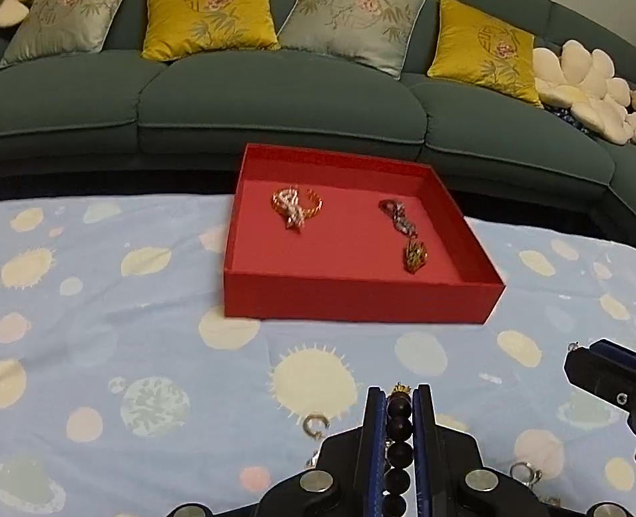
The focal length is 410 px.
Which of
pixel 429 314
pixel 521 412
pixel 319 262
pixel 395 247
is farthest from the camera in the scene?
pixel 395 247

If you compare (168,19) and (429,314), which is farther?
(168,19)

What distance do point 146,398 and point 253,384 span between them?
79 mm

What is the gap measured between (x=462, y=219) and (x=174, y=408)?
0.336 meters

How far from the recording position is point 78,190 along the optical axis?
3.434ft

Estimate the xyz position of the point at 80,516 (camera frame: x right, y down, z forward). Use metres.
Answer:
(-0.155, 0.146, 0.185)

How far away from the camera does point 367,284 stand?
319 mm

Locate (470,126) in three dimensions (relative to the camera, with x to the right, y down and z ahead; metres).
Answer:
(0.384, -0.354, 0.994)

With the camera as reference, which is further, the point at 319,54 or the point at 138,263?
the point at 319,54

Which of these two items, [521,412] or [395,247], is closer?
[521,412]

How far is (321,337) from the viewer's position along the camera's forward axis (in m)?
0.329

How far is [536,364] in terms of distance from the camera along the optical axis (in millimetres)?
330

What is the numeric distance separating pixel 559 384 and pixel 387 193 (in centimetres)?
32.3

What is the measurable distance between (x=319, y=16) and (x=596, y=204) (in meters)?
1.093

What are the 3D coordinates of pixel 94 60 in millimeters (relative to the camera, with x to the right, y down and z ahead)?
(-656, -559, 950)

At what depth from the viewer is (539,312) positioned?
15.39 inches

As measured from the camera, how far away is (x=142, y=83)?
0.888 m

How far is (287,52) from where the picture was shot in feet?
3.741

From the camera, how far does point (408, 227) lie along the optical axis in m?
0.469

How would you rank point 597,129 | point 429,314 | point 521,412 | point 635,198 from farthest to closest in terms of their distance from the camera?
point 597,129
point 635,198
point 429,314
point 521,412

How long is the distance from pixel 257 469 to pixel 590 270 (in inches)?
19.41

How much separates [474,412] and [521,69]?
53.78 inches

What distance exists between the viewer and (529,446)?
26.1cm
